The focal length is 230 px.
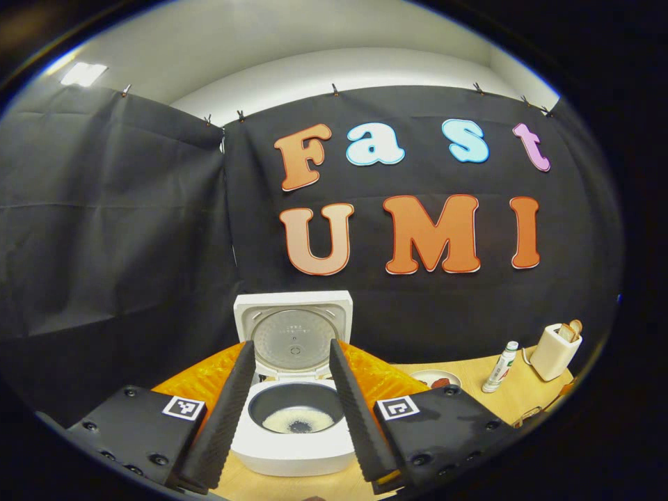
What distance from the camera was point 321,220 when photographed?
898 millimetres

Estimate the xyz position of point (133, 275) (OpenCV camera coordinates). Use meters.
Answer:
(-0.635, 0.092, 0.495)

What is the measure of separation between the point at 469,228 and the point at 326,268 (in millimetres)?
579

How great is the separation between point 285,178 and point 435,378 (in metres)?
1.097

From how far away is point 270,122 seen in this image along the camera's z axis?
3.208ft

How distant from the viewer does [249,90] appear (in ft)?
3.462

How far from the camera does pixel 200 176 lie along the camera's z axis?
2.884ft

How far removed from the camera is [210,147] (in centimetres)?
96.7

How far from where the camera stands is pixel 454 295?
0.703 m

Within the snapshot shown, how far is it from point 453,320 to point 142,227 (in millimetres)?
1173

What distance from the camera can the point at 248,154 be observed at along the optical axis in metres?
1.010

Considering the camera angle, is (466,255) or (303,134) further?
(303,134)

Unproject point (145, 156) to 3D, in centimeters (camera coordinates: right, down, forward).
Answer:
(-71.3, -43.7, 56.4)

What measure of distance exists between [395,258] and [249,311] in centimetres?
55.4

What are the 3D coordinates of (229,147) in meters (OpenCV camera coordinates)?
(-0.559, -0.680, 1.040)

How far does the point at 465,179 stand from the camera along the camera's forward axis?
0.673 m

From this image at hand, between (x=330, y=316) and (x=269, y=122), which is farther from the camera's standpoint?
(x=269, y=122)

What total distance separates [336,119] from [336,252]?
684 mm

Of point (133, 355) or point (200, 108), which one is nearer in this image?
point (133, 355)

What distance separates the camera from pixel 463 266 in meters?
0.691

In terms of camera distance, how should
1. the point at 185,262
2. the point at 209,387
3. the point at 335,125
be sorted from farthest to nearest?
the point at 335,125 → the point at 185,262 → the point at 209,387

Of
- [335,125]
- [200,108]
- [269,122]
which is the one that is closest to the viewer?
[335,125]

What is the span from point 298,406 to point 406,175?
91.4 centimetres
